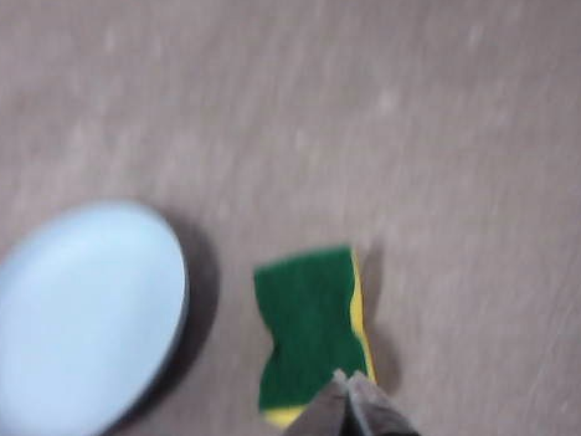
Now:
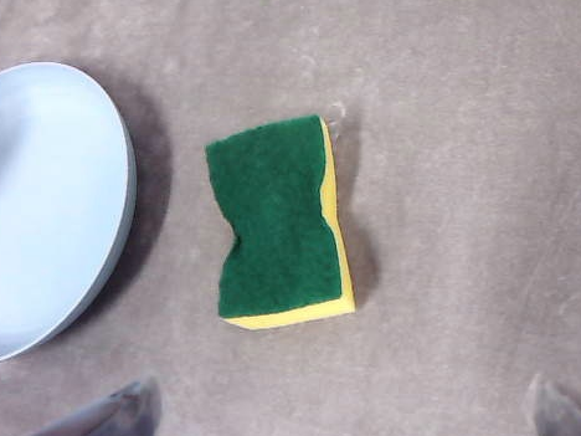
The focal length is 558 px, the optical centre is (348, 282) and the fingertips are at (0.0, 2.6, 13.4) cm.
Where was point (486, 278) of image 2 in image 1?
[495, 382]
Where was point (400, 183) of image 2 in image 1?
[417, 301]
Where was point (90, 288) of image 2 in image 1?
[139, 388]
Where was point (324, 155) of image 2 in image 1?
[353, 280]
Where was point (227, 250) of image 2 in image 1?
[267, 357]
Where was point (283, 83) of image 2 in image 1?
[318, 222]
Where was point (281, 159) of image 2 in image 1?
[316, 282]
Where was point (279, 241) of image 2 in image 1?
[315, 349]
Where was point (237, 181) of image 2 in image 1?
[279, 300]
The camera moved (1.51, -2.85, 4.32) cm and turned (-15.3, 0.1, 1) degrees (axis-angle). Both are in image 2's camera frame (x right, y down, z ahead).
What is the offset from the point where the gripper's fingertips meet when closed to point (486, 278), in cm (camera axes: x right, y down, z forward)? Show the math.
In image 1: (495, 382)
Lens distortion: small
With the camera's turn undone = (495, 382) rotated by (15.3, -0.1, -1) degrees = (493, 229)
Parallax in y = 229 − 278 = -49 px
Pixels from centre = 229 − 282 = -53 px
Depth = (focal length × move down − pixels from centre × move ahead) ÷ parallax = (558 × (-2.85) − (-53) × 4.32) ÷ (-49) = (-1590.3 − (-228.96)) ÷ (-49) = -1361.34 ÷ (-49) = 27.8 cm
Right of the camera = (x − centre x) × depth ÷ focal length = (486 − 348) × 27.8 ÷ 558 = 6.9 cm
Down from the camera = (y − centre y) × depth ÷ focal length = (278 − 282) × 27.8 ÷ 558 = -0.2 cm
From the fingertips = (right, down, depth) − fingertips = (6.9, -0.2, 27.8) − (0.0, 2.6, 13.4) = (6.9, -2.8, 14.4) cm
Is that point where the fingertips would close? no
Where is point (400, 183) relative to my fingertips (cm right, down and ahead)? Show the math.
In image 1: (417, 301)
Lens distortion: small
With the camera's turn undone = (417, 301) rotated by (15.3, -0.1, -1) degrees = (417, 148)
Parallax in y = 148 − 183 = -35 px
Pixels from centre = 148 − 282 = -134 px
Depth = (focal length × move down − pixels from centre × move ahead) ÷ parallax = (558 × (-2.85) − (-134) × 4.32) ÷ (-35) = (-1590.3 − (-578.88)) ÷ (-35) = -1011.42 ÷ (-35) = 28.9 cm
Right of the camera = (x − centre x) × depth ÷ focal length = (400 − 348) × 28.9 ÷ 558 = 2.7 cm
Down from the camera = (y − centre y) × depth ÷ focal length = (183 − 282) × 28.9 ÷ 558 = -5.1 cm
From the fingertips = (right, down, depth) − fingertips = (2.7, -5.1, 28.9) − (0.0, 2.6, 13.4) = (2.7, -7.7, 15.5) cm
Is that point where the fingertips would close? no
